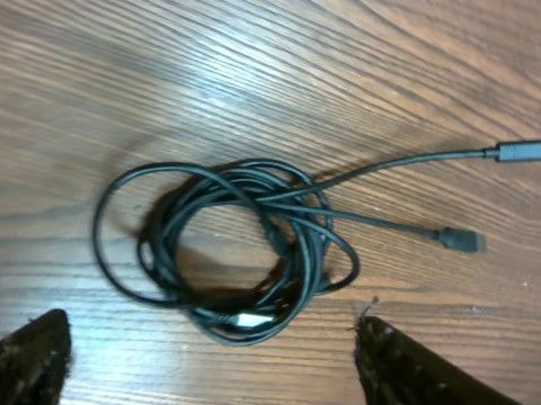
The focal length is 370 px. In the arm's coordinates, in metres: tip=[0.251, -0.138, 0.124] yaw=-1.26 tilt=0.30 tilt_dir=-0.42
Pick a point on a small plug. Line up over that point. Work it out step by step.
Small plug: at (459, 240)
Going straight down, the gripper lands at: (174, 211)
Error right in the image ~ 0.202 m
Error up in the image ~ -0.030 m
Image right, in the arm's axes = (cos(yaw), sin(yaw)) = (cos(-1.26), sin(-1.26)) = (0.306, -0.952)
Image up, in the arm's axes = (-sin(yaw), cos(yaw)) = (0.952, 0.306)
Move = error right * image right + error up * image up = 0.202 * (0.306, -0.952) + (-0.030) * (0.952, 0.306) = (0.033, -0.201) m
Goal = tip + move = (0.251, -0.138) + (0.033, -0.201) = (0.284, -0.339) m
Distance to move = sqrt(0.033**2 + (-0.201)**2) = 0.204 m
Lined up already (within 0.02 m)? 0.204 >= 0.02, so no
